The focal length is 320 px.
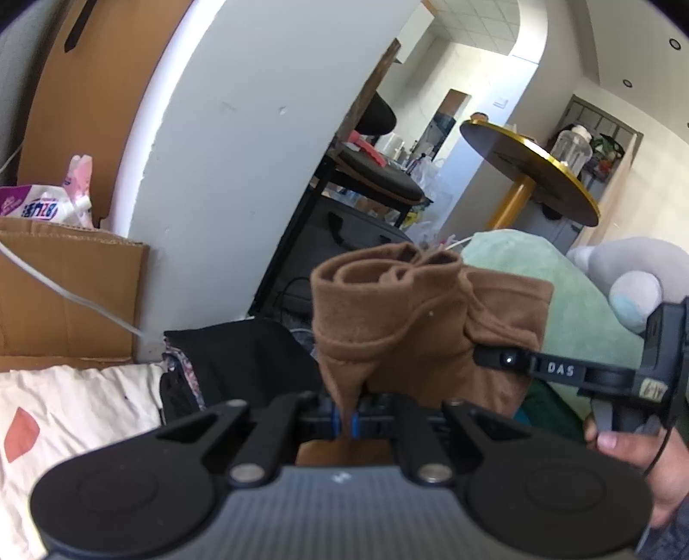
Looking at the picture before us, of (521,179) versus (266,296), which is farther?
(521,179)

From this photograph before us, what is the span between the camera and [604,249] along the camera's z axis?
15.00 inches

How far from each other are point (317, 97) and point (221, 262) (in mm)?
258

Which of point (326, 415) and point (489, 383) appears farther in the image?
point (489, 383)

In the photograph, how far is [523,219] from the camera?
78.06 inches

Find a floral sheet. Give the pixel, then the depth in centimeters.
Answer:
(77, 409), 28.4 centimeters

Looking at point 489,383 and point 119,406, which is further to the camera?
point 119,406

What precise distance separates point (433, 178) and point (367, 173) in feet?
4.335

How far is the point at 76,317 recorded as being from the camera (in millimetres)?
312

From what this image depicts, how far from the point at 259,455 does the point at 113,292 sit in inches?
14.83

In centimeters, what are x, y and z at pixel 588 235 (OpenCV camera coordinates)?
(137.2, -36.9, 133.5)

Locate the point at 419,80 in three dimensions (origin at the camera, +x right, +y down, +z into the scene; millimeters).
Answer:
(807, -2251, 2591)

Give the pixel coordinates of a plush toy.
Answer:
[633,275]

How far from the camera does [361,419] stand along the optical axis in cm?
9.4

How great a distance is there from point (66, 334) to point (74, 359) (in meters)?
0.046

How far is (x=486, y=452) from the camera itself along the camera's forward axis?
2.47 inches

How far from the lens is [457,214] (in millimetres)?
1711

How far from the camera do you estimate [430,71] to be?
2.485 meters

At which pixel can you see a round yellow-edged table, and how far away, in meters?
(529,172), 0.757 meters

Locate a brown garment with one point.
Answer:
[413,327]

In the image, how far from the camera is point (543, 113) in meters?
1.495

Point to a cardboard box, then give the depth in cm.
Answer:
[68,327], 31.2 cm
